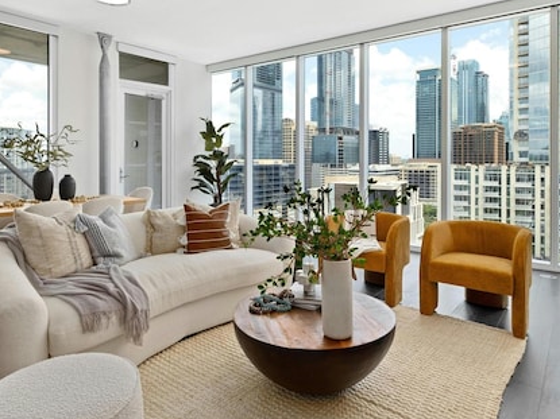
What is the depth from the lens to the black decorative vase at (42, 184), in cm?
374.2
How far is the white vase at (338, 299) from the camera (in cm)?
186.1
